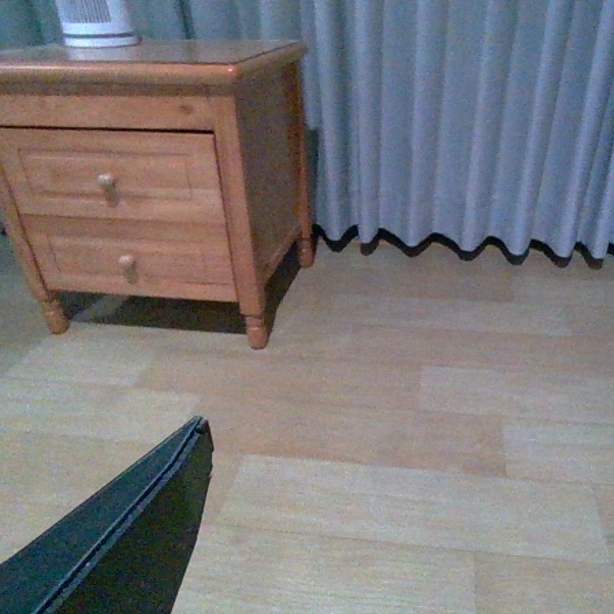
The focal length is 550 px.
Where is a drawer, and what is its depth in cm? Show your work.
Pixel: (107, 174)
Edge pixels: (105, 218), (108, 131)
Apparent span = √((108 - 105)² + (218 - 131)²) = 87 px
Real span ≈ 13.9 cm
Distance from the camera = focal length × real span / apparent span = 550 × 13.9 / 87 = 87.9 cm
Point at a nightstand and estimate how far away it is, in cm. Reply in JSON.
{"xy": [147, 163], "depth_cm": 83.3}
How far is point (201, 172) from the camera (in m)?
0.832
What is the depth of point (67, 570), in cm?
6.4
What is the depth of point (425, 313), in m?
1.166
